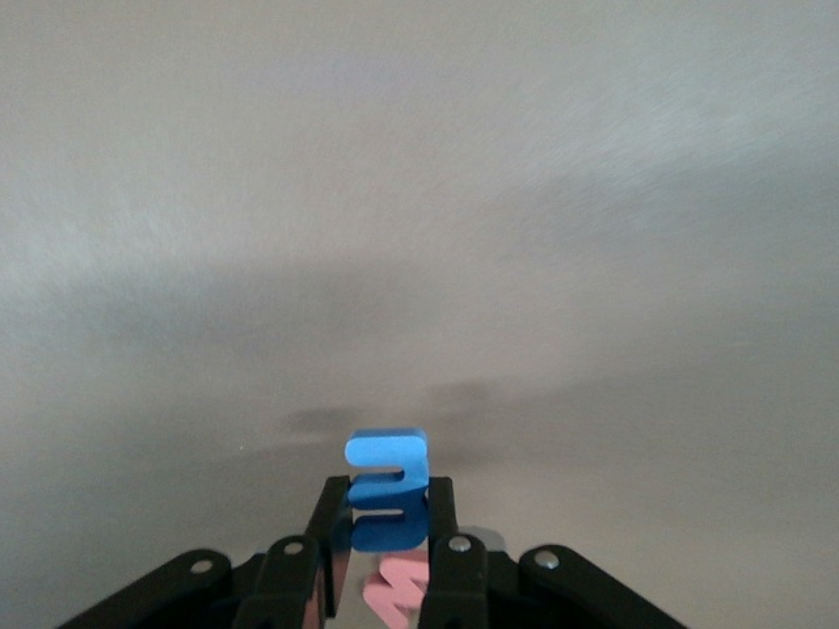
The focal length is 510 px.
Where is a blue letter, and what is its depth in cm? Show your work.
Location: (388, 485)
Opposite edges: (386, 429), (389, 550)
Size in the image = √((389 − 386)² + (550 − 429)²) = 121 px
True size ≈ 3.7 cm
Distance from the camera = focal length × true size / size in the image = 510 × 3.7 / 121 = 15.6 cm
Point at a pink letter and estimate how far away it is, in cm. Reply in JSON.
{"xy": [400, 592], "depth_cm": 20.9}
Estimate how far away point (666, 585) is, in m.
0.217
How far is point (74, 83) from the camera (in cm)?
18.2
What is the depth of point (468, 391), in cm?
20.2
